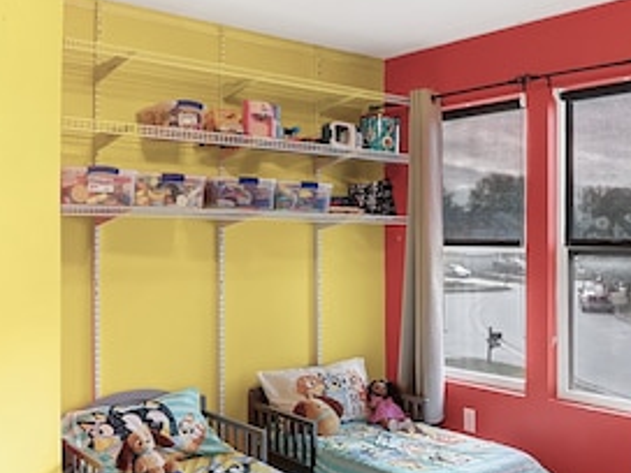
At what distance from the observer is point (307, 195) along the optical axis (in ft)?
13.7

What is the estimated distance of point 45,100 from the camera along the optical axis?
3.24 m

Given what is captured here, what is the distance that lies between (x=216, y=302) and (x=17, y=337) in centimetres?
132

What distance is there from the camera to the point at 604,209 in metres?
3.62

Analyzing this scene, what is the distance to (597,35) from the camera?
3.54 metres

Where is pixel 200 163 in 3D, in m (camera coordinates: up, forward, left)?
(0.39, 4.22, 0.58)

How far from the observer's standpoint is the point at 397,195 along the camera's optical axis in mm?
4720

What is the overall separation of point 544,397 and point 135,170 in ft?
7.88

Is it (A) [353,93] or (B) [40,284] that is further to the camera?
(A) [353,93]

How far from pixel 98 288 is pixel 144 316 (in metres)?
0.28

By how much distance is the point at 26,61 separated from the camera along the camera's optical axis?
3.13 m

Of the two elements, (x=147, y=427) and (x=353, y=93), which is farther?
(x=353, y=93)

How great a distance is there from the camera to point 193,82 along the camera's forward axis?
13.7 ft

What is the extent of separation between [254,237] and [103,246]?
0.82 m

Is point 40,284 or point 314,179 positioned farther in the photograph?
point 314,179

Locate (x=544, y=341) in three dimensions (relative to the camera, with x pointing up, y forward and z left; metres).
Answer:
(-0.57, 3.83, -1.22)

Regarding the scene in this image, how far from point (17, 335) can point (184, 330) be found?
1.17 metres

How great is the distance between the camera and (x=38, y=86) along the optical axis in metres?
3.20

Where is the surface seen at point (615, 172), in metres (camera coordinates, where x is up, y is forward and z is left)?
(0.33, 3.57, -1.52)

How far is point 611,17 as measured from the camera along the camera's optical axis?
3.47 metres

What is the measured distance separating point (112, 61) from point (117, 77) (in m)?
0.21
